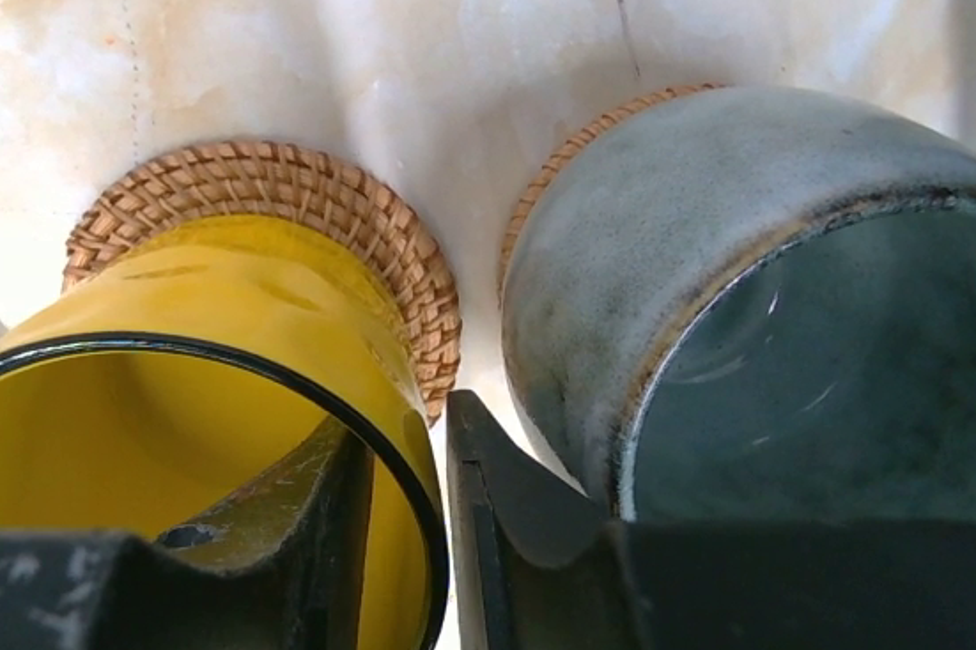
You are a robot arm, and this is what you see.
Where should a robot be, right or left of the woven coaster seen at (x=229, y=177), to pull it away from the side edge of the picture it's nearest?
Right

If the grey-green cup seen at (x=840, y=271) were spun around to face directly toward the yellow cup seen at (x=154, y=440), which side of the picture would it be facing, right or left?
Left

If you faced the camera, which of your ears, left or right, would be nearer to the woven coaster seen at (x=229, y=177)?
Right

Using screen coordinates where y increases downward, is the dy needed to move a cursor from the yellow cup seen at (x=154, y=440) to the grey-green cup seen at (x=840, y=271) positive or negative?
Negative

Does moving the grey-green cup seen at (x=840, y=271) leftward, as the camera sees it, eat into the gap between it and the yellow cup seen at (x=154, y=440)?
Yes

